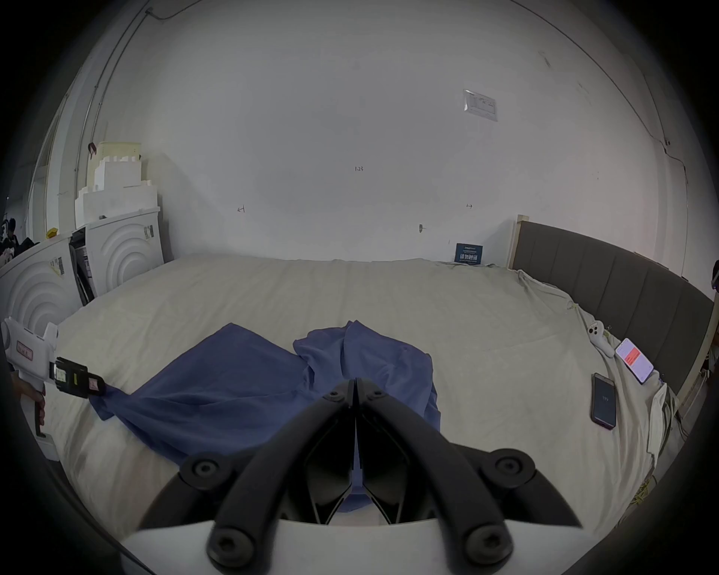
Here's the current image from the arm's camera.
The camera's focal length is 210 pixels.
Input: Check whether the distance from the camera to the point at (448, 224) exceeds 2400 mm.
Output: No
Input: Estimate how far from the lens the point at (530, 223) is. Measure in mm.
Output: 864 mm
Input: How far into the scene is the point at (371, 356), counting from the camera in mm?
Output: 337 mm
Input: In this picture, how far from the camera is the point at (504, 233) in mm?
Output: 1062 mm
